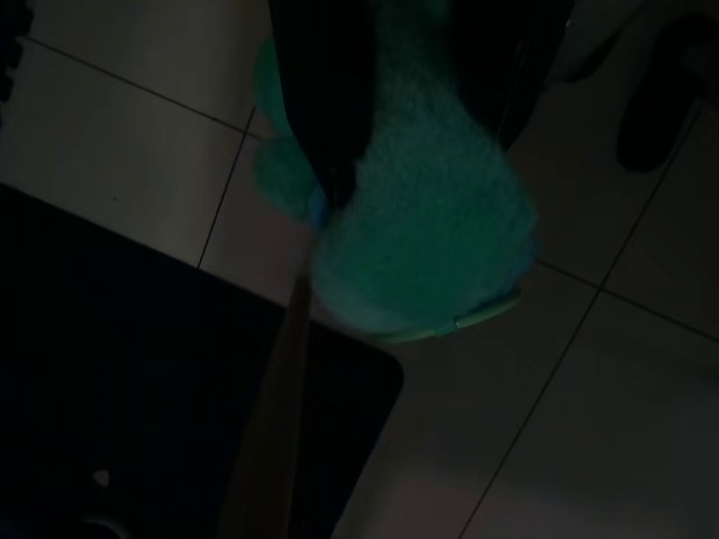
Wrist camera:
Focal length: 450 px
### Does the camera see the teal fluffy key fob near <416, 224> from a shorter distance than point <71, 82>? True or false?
True

